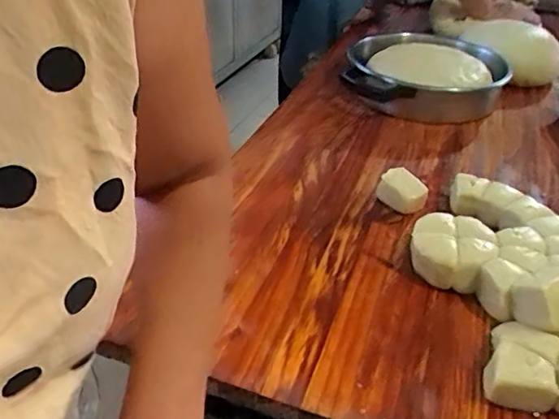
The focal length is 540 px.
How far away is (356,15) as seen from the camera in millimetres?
1430

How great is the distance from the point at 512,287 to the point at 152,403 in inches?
17.13

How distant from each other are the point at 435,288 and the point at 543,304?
0.399 feet

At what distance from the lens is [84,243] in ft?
0.830

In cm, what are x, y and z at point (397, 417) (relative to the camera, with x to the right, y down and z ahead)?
(11.1, 19.5, 50.5)

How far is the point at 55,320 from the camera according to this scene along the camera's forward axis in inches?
9.94

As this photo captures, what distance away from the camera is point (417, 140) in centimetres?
97.8

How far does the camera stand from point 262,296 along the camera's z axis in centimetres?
63.4

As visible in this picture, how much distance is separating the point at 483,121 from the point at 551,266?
1.392ft

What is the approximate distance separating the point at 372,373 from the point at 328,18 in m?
1.115

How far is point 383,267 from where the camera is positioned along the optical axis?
678 mm

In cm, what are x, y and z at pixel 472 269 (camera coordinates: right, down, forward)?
(23.4, 7.2, 65.3)

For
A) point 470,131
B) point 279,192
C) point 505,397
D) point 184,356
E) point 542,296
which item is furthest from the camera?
point 470,131

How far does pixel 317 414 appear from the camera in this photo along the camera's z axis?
1.660ft

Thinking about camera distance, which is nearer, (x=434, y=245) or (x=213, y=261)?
(x=213, y=261)

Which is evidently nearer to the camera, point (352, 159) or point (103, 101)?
point (103, 101)

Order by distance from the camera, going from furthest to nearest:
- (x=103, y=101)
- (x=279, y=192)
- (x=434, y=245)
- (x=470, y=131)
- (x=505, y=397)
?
(x=470, y=131) → (x=279, y=192) → (x=434, y=245) → (x=505, y=397) → (x=103, y=101)

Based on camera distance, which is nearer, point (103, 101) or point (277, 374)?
point (103, 101)

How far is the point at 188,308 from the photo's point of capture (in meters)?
0.363

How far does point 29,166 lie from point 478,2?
136.8cm

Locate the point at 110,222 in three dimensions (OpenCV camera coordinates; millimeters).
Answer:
(-85, 7, 271)

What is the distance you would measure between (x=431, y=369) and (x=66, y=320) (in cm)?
41.7

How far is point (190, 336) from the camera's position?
0.355m
